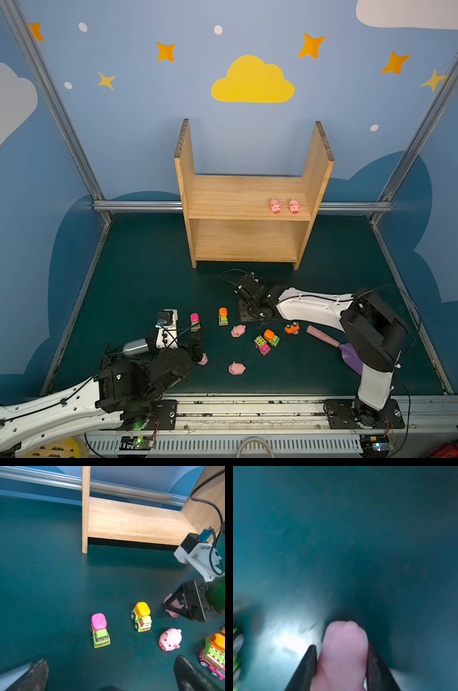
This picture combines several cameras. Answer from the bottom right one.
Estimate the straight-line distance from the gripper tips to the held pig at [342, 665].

0.018 m from the fingertips.

